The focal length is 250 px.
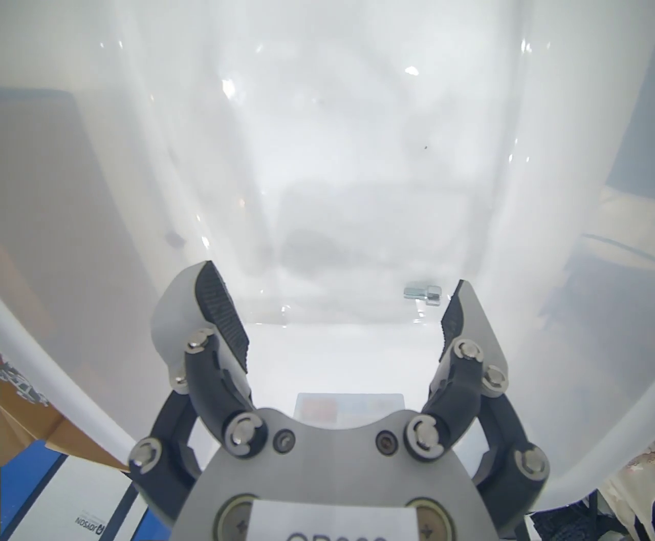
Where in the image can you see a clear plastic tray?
(358, 127)

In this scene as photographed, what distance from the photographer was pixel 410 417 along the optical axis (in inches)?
2.45

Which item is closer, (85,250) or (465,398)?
(465,398)

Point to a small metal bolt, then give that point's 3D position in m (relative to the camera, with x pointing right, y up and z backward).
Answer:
(422, 294), at (0.074, -0.017, -0.176)

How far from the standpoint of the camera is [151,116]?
0.131 meters

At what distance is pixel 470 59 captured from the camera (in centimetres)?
10.2

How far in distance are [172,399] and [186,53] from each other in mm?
155

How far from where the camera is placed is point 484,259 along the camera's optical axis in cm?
15.4

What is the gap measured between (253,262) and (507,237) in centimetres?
16.6

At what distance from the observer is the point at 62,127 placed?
0.099 m

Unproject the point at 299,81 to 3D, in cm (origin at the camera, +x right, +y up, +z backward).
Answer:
(-1.1, 9.3, -11.7)

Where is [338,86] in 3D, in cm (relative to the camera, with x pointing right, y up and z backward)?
(0.8, 9.0, -11.6)

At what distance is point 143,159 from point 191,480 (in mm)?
162

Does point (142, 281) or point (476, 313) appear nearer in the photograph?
point (476, 313)

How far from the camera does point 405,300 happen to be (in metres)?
0.180

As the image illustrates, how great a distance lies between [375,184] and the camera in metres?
0.141

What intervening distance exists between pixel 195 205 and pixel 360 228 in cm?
10.9

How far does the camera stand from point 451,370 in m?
0.080

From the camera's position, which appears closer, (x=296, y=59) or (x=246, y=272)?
(x=296, y=59)
